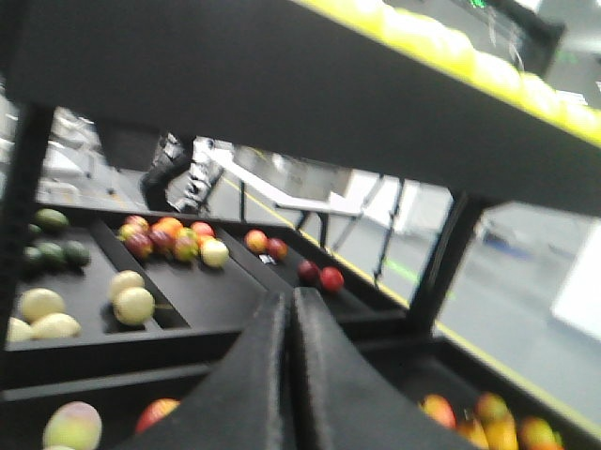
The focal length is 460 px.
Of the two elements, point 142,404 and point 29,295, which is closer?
point 142,404

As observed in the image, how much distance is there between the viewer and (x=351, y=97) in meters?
0.35

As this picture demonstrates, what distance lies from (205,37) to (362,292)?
1.31 metres

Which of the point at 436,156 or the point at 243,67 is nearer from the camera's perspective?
the point at 243,67

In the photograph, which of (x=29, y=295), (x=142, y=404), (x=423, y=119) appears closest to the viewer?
(x=423, y=119)

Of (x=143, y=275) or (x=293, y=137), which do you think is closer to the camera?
(x=293, y=137)

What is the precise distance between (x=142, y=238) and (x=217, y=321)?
359 millimetres

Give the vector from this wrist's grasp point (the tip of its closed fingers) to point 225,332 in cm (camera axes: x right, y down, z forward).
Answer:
(-13.3, 23.2, 84.5)

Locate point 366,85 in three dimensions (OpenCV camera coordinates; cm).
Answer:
(5.9, -9.3, 35.9)

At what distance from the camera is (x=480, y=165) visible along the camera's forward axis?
18.55 inches

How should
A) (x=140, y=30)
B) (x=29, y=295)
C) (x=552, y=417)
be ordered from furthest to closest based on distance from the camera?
(x=552, y=417), (x=29, y=295), (x=140, y=30)

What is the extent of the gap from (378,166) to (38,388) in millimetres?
610

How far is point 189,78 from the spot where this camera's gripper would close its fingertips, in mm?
208

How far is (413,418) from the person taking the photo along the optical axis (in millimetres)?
66

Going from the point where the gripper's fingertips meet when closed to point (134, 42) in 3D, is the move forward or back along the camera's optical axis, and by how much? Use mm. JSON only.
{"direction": "forward", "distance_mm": 141}

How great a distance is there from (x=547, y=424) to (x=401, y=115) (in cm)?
101.2

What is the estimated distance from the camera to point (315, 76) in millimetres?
331

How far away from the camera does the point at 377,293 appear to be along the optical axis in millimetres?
1429

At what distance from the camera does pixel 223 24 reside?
11.24 inches

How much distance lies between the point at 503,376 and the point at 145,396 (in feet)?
2.75

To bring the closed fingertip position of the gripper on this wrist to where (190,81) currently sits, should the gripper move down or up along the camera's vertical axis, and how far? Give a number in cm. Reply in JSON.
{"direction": "up", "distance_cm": 10.7}

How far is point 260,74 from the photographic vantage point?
0.31 metres

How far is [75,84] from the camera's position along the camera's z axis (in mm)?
257

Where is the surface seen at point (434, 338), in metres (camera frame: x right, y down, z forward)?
(0.386, 0.356, 1.251)

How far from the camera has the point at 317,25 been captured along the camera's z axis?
31.7 cm

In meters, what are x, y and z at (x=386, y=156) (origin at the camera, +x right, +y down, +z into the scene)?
(0.083, -0.043, 0.399)

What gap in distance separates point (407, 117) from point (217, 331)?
2.288 feet
